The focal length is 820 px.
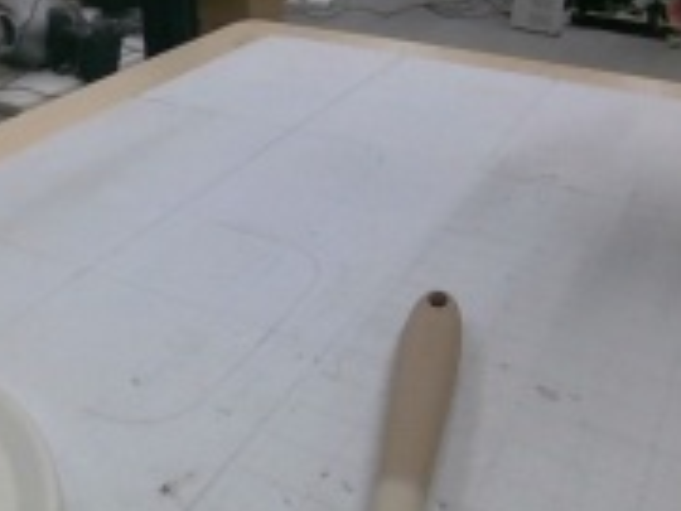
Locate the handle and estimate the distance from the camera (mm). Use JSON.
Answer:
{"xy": [399, 452], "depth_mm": 266}

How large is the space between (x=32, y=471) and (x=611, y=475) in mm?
189

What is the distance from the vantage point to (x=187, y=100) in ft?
1.901

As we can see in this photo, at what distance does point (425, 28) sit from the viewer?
303.0cm

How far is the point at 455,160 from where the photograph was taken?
503mm

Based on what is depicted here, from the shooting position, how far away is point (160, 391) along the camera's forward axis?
30.4 centimetres

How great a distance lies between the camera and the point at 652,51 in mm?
2816

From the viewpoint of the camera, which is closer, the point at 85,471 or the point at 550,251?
the point at 85,471

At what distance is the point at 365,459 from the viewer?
0.280m

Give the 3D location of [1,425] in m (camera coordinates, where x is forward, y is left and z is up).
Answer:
(0.268, 0.114, -0.057)

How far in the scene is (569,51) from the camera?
280.0 cm

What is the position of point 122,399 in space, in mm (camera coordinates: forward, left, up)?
(300, 81, -54)

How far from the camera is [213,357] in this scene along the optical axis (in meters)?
0.324

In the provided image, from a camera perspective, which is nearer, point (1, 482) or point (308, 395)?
point (1, 482)

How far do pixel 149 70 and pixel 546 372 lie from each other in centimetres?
46.6

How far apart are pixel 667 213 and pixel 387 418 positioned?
244 mm

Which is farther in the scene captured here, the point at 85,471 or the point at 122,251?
the point at 122,251

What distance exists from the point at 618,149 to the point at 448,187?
0.130 m
